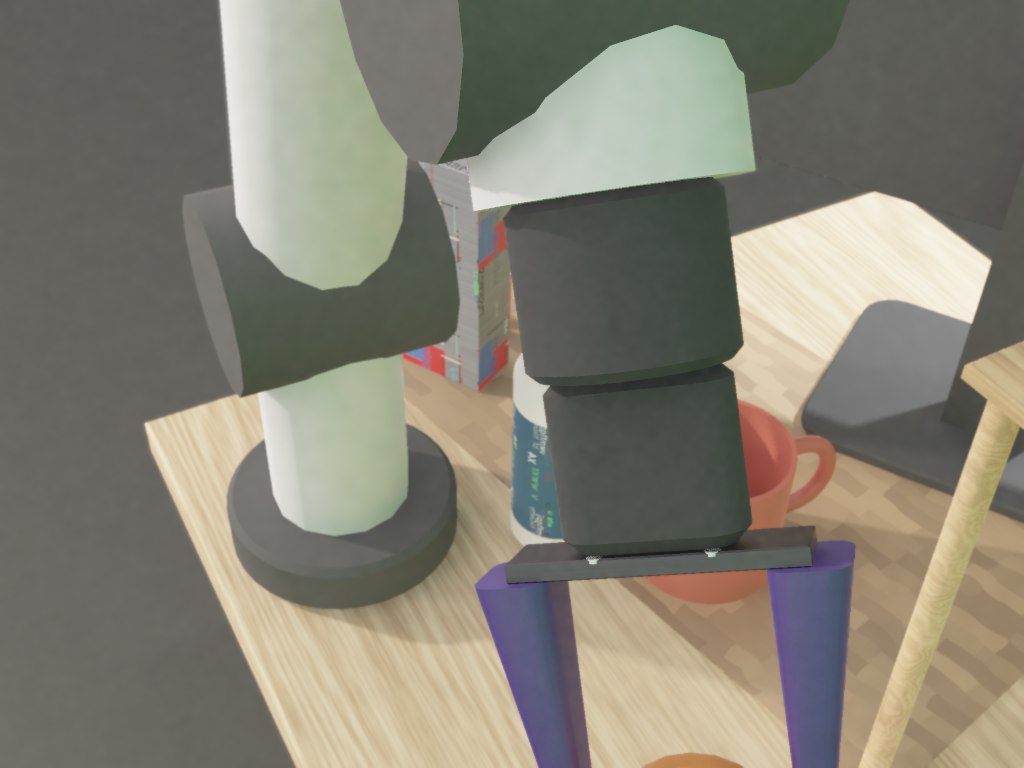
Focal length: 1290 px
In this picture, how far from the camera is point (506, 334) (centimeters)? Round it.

88 centimeters.

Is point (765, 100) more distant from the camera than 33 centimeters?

Yes.

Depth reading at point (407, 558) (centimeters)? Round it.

73 centimeters.

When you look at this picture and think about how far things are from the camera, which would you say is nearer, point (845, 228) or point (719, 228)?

Point (719, 228).

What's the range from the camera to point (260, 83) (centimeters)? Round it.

51 centimeters.

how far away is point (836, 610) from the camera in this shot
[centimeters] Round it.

35 centimeters.

